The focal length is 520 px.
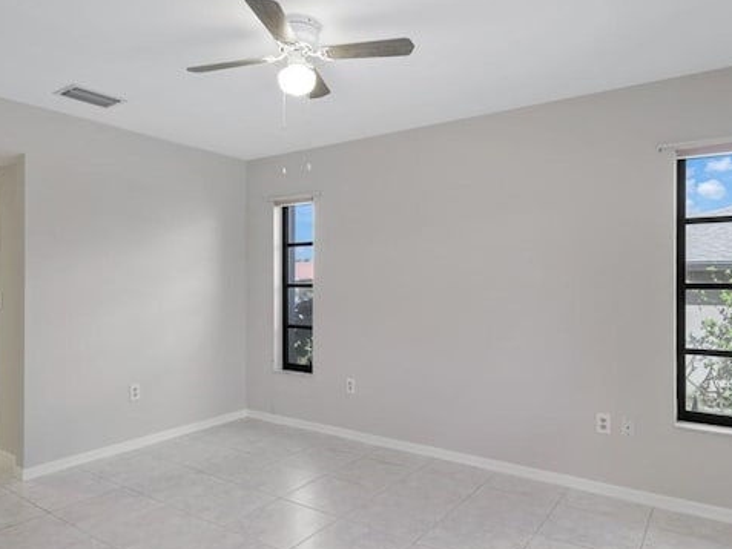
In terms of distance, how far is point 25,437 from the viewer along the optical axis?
3438 mm

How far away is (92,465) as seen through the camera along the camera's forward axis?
374 cm

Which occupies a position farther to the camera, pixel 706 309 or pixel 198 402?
pixel 198 402

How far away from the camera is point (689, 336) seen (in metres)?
3.30

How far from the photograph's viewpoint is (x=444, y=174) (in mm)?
4087

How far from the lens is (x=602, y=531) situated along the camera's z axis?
2.91 metres

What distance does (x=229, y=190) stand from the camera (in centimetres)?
510

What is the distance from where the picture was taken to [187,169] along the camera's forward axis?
15.3 feet

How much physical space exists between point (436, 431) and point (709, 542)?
179cm

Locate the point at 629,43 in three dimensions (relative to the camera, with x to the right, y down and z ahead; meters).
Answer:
(1.37, -1.20, 2.80)

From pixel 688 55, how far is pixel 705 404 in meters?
2.03

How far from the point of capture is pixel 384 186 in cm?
438

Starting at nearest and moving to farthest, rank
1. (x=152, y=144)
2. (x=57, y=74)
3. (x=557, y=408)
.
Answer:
(x=57, y=74) → (x=557, y=408) → (x=152, y=144)

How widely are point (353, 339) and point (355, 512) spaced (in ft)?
5.61

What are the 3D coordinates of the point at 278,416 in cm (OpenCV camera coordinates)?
(-87, 139, 499)

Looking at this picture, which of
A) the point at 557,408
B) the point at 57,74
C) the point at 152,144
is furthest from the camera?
the point at 152,144

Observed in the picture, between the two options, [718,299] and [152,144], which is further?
[152,144]

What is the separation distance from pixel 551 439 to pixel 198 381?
3.07 meters

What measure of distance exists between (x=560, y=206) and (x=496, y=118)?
814 millimetres

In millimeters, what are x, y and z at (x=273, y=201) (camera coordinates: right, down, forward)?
(-913, -716, 5040)

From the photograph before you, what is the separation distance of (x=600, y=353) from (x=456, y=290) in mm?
1079

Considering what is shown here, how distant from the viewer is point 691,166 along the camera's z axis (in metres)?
3.31

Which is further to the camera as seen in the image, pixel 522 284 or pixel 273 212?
pixel 273 212
